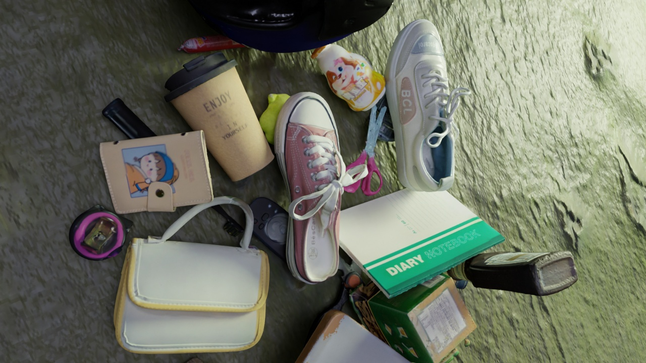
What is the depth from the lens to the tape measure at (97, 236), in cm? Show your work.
Opposite edges: (71, 224), (121, 250)
Actual size parallel to the image plane ≈ 6.1 cm
Size in pixels = sqrt((121 - 71)^2 + (250 - 224)^2) = 56 px
Focal length ≈ 460 px
Distance from the camera = focal length * actual size / size in pixels = 460 * 6.1 / 56 = 50.1 cm
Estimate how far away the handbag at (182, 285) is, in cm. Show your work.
Opposite edges: (217, 196), (217, 352)
Actual size parallel to the image plane ≈ 17.8 cm
Size in pixels = 352 - 196 = 156 px
Distance from the camera = focal length * actual size / size in pixels = 460 * 17.8 / 156 = 52.5 cm
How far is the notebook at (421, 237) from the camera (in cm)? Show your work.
Opposite edges: (340, 218), (503, 239)
Actual size parallel to the image plane ≈ 22.4 cm
Size in pixels = sqrt((503 - 340)^2 + (239 - 218)^2) = 164 px
Distance from the camera = focal length * actual size / size in pixels = 460 * 22.4 / 164 = 62.8 cm
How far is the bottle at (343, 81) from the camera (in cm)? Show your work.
Opposite edges: (319, 47), (375, 104)
Actual size parallel to the image plane ≈ 11.0 cm
Size in pixels = sqrt((375 - 319)^2 + (104 - 47)^2) = 80 px
Distance from the camera = focal length * actual size / size in pixels = 460 * 11.0 / 80 = 63.2 cm
